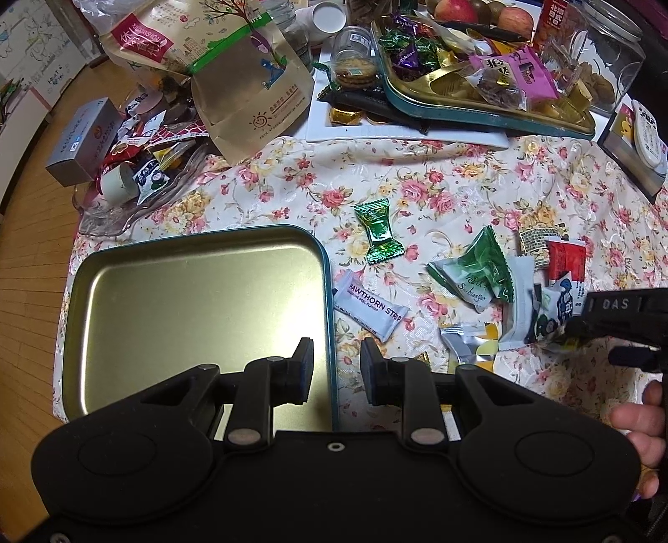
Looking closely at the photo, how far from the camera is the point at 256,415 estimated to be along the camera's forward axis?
0.224ft

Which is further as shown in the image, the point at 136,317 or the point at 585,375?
the point at 136,317

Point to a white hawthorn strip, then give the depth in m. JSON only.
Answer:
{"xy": [372, 311], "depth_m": 0.251}

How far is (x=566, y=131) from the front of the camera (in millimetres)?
276

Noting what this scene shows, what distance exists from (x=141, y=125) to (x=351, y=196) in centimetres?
35.6

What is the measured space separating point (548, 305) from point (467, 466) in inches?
8.68

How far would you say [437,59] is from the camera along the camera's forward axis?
0.899 feet

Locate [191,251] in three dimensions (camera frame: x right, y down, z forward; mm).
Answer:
(-151, -21, 298)

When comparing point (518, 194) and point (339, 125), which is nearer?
point (518, 194)

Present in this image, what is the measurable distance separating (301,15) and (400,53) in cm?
16.3

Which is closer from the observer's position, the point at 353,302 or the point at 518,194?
the point at 353,302

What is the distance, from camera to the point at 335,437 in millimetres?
62

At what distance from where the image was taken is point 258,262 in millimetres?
288

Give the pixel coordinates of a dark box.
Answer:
(635, 142)

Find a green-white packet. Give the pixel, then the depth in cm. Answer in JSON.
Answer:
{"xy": [476, 272], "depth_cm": 23.9}

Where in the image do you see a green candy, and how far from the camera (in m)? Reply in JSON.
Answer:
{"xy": [378, 232], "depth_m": 0.274}

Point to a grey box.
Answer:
(82,142)

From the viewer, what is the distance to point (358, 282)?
26.6 centimetres

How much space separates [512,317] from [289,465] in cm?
23.7

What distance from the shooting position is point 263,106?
0.298m

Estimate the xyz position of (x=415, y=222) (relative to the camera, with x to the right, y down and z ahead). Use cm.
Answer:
(7.4, -4.8, 28.9)

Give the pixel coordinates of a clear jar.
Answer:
(601, 63)

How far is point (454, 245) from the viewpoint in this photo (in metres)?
0.278
